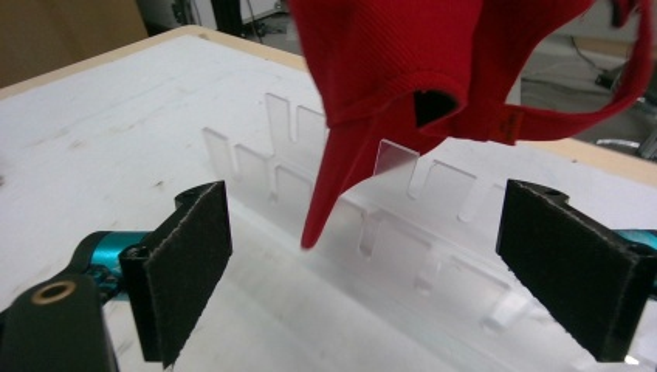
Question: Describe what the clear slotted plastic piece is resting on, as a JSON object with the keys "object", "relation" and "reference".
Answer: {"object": "clear slotted plastic piece", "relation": "on", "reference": "white table"}

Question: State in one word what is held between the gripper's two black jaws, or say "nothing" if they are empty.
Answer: Nothing

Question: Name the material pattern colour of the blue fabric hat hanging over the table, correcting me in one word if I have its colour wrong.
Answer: Red

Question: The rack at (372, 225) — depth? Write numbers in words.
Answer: nineteen centimetres

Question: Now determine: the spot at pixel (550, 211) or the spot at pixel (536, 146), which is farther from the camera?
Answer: the spot at pixel (536, 146)

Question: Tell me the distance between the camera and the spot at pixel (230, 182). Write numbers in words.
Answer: twenty-seven centimetres

